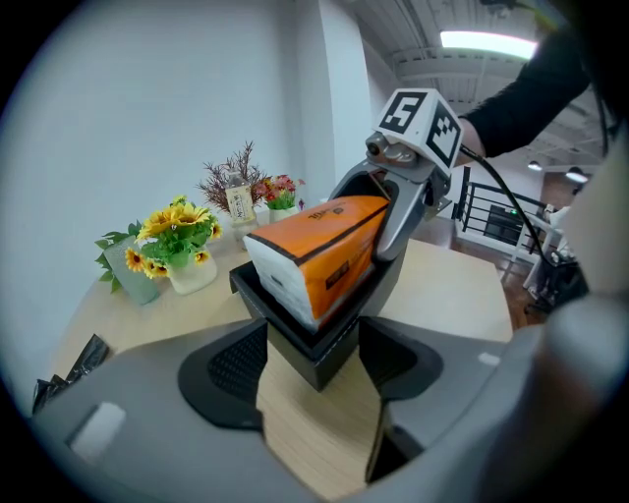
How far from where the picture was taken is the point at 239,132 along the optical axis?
23.84 inches

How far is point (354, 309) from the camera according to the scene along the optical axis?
112 mm

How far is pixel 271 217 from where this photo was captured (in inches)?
19.85

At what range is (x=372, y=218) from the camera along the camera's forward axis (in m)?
0.132

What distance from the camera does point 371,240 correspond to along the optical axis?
13.1cm

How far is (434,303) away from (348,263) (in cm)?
20.1

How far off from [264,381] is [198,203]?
0.785 meters

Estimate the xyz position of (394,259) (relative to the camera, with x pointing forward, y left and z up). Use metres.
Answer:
(0.155, -0.093, -0.013)

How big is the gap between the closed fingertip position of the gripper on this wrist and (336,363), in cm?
5.6

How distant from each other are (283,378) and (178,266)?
0.231 metres

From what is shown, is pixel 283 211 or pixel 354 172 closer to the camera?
pixel 354 172

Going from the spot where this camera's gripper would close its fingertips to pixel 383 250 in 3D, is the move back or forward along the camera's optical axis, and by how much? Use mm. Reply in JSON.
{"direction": "forward", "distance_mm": 22}

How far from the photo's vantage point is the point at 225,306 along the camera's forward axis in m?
0.224

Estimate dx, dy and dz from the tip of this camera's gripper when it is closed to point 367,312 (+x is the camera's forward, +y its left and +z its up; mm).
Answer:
(22, -44, -9)

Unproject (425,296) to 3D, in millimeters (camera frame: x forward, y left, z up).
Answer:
(206, -187, -80)

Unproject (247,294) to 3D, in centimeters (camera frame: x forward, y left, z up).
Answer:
(12.6, 6.0, -4.2)

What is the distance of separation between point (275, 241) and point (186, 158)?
79.0 cm

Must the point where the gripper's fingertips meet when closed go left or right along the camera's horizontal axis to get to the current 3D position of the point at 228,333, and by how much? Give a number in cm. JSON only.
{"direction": "left", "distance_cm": 4.8}

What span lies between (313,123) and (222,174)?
0.774 meters

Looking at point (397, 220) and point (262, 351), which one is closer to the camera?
point (262, 351)

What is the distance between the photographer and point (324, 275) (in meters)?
0.094

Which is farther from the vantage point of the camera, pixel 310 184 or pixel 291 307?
pixel 310 184

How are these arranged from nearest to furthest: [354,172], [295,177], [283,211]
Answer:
[354,172] → [283,211] → [295,177]

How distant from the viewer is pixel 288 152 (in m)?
0.840

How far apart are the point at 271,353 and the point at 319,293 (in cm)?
12.8

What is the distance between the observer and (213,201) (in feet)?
1.240

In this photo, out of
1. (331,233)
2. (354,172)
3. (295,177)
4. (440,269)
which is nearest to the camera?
(331,233)
